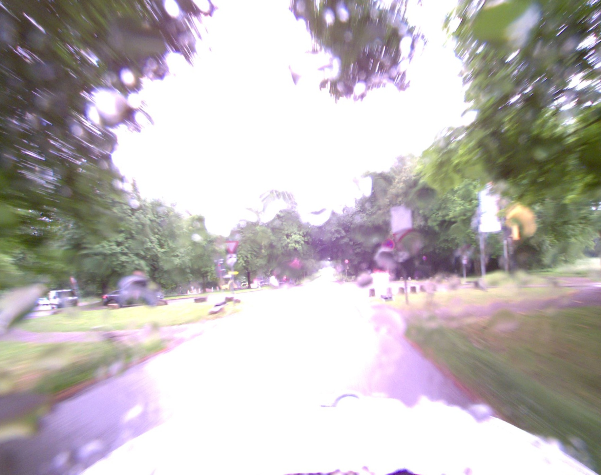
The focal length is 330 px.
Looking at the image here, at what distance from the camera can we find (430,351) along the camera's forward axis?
18.7ft

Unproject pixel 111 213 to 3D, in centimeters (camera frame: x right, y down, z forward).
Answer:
(-366, -43, 683)

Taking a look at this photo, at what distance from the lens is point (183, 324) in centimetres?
1314

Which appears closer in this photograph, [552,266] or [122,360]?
[122,360]

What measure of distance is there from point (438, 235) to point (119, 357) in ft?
143

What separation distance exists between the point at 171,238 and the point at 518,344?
44680mm

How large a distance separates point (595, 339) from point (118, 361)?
30.9 feet

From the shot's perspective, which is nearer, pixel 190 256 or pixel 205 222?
pixel 190 256

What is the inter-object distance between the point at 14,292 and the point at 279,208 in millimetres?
47676

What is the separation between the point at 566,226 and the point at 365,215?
25078 millimetres

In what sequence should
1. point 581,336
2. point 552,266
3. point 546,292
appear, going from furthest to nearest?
1. point 552,266
2. point 546,292
3. point 581,336

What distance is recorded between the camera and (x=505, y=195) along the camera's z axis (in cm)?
1306

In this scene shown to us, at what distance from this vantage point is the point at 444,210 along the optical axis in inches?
1569

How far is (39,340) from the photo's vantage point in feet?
43.6

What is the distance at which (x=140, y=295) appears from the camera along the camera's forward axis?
2995 centimetres

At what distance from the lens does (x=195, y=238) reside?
155 ft

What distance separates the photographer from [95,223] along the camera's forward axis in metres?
7.53

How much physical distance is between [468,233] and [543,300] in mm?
26045

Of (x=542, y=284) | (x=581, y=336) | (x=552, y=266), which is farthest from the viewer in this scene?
(x=552, y=266)

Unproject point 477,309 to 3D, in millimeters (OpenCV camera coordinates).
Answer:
(6236, 2480, 10866)

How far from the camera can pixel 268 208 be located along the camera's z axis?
53.7 metres

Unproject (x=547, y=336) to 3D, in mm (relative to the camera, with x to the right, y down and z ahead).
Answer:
(5457, 2144, 6630)

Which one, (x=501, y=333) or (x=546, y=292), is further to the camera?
(x=546, y=292)
